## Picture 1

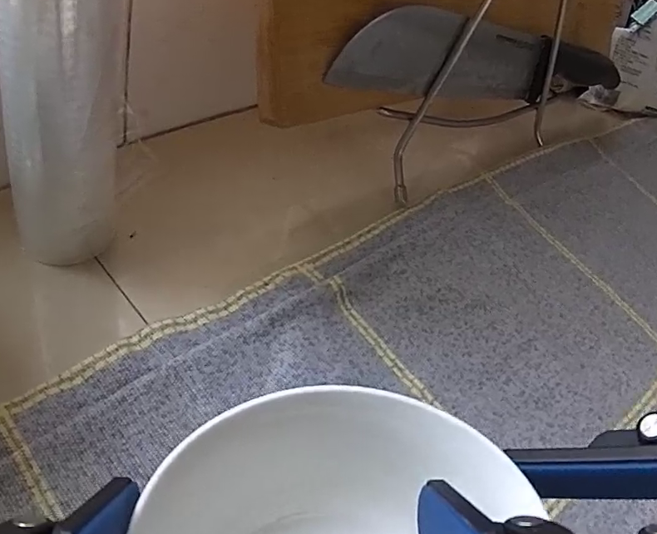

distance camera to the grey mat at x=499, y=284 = 31.0 centimeters.
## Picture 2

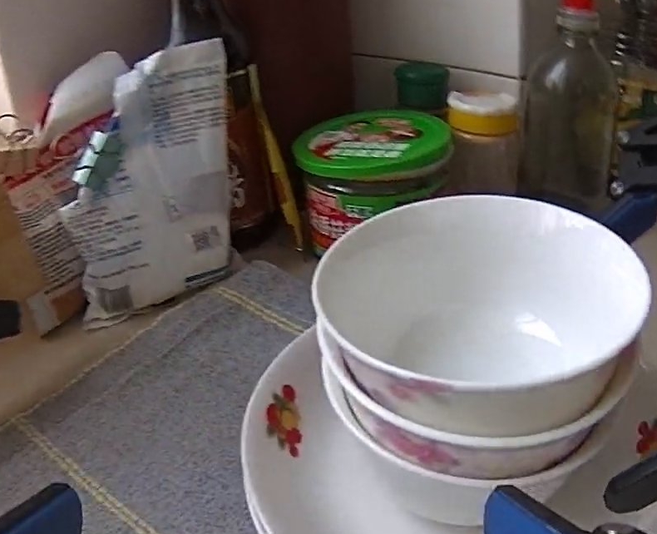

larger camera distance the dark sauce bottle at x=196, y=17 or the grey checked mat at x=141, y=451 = The dark sauce bottle.
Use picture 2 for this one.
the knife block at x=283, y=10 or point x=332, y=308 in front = Point x=332, y=308.
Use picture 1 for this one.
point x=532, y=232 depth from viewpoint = 35.4 centimeters.
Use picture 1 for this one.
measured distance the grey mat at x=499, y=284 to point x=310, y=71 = 14.1 centimeters.
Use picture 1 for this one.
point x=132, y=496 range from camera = 12.7 centimeters.
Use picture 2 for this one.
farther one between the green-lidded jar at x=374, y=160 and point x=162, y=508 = The green-lidded jar at x=374, y=160.
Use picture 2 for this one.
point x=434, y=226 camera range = 23.7 centimeters.
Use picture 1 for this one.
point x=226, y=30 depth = 32.7 centimeters.
